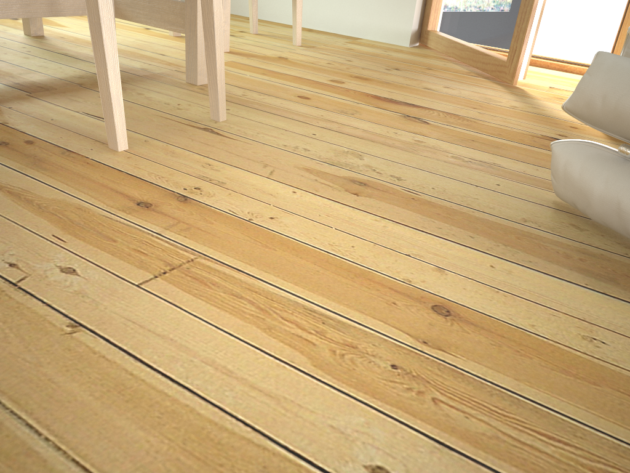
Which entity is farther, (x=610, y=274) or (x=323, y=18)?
(x=323, y=18)

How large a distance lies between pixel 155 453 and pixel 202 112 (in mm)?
1089

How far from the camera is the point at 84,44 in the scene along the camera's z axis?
2110mm

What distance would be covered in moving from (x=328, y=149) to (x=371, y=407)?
2.62 feet

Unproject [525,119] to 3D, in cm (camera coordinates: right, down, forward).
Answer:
(66, -32, 172)

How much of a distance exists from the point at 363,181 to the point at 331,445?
0.67 meters

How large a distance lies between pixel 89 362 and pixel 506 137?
1.26 metres

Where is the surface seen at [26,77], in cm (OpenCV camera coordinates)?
(-85, -42, 160)

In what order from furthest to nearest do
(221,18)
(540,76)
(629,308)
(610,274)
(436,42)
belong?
1. (436,42)
2. (540,76)
3. (221,18)
4. (610,274)
5. (629,308)

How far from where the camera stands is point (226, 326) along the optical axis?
2.18 feet

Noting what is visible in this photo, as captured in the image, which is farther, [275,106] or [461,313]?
[275,106]

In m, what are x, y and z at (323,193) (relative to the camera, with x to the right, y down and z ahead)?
(0.02, -0.05, 1.05)

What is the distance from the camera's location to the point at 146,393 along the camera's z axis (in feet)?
1.82

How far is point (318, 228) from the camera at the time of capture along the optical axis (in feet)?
3.01

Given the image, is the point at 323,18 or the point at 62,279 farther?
the point at 323,18

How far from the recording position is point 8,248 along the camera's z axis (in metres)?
0.77

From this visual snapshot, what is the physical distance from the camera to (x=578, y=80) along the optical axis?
243 centimetres

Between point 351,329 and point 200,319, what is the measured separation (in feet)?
0.62

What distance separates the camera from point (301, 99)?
167cm

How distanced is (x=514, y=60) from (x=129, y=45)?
1.51 meters

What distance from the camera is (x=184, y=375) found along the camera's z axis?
1.92 ft

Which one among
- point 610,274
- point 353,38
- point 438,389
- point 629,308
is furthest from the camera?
point 353,38

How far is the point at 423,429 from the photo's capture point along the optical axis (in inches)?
21.6
